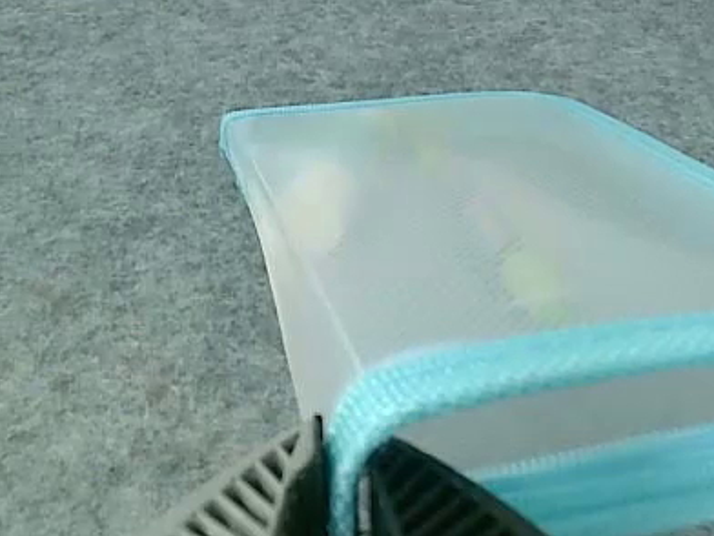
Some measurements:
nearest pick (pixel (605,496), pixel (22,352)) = pixel (605,496)
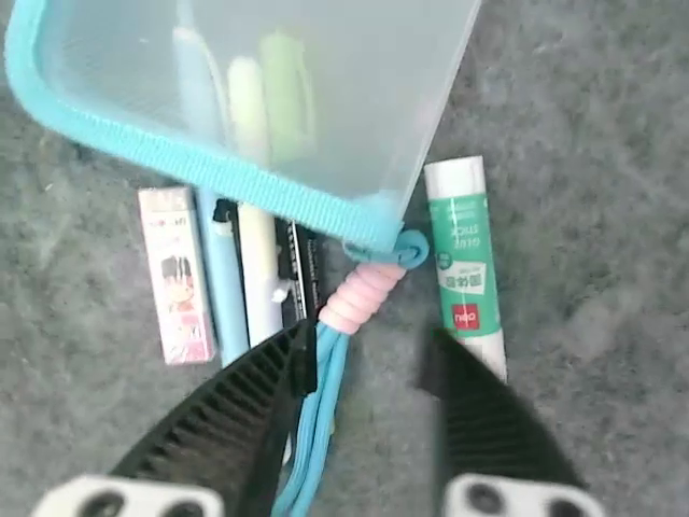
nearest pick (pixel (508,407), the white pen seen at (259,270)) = pixel (508,407)
